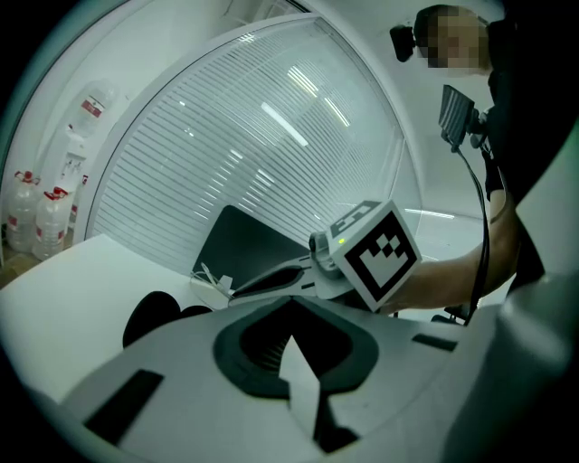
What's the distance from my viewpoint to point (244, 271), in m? Looks like 0.405 m.
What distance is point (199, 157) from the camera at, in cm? 30.9 cm, roughly.
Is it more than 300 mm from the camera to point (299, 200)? yep
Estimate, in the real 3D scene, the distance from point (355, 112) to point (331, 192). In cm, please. approx 49.5 cm
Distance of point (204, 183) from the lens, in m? That's 0.333 m.
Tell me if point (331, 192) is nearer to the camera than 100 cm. yep
